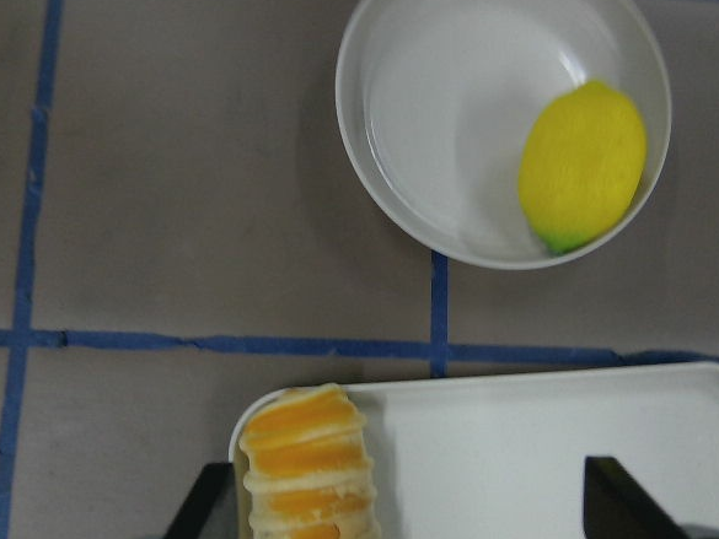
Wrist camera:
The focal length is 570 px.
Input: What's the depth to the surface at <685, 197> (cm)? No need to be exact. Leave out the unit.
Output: 35
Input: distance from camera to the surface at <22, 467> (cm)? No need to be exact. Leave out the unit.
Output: 31
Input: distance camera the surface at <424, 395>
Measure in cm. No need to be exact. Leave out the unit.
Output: 32
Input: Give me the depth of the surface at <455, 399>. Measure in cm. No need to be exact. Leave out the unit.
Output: 32
